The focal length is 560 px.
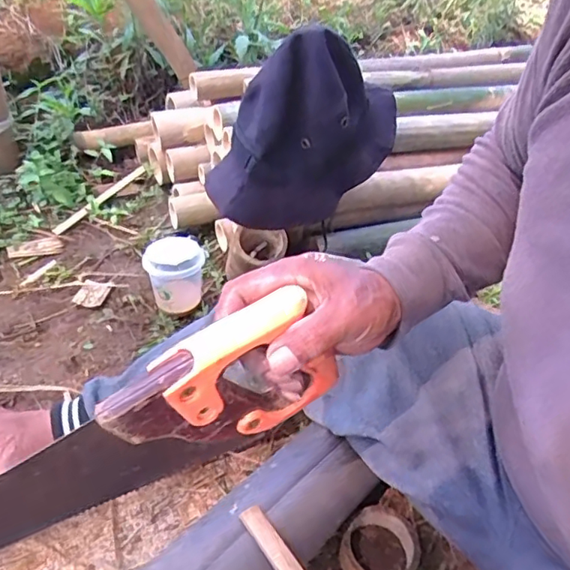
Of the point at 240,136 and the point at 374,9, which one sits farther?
the point at 374,9

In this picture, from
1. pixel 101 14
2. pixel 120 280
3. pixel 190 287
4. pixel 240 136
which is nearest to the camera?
pixel 240 136

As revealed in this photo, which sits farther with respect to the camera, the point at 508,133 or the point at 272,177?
the point at 272,177

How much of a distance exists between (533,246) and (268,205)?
1.497ft

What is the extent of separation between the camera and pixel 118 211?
1.043 meters

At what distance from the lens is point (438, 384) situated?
0.511 m

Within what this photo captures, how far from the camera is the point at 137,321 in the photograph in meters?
0.857

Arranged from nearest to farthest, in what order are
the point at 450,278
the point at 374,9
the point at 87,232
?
the point at 450,278 → the point at 87,232 → the point at 374,9

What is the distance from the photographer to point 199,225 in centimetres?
100.8

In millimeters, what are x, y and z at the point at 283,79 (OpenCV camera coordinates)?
(-2, -236, 637)

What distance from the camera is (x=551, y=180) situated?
0.922 feet

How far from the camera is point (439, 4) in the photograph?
1611mm

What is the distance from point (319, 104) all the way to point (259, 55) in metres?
0.642

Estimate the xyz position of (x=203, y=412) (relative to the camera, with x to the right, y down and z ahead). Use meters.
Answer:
(-0.051, 0.080, 0.348)

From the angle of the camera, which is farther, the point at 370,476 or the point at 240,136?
the point at 240,136

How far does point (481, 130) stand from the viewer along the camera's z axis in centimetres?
103.9

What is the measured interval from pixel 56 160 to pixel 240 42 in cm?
45.2

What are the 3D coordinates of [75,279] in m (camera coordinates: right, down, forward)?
(-0.347, -0.009, 0.920)

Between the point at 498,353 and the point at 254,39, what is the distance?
0.936 metres

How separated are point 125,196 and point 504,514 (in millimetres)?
872

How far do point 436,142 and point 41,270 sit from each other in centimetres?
72.9

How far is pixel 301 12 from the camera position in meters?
1.493

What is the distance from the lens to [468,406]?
19.58 inches
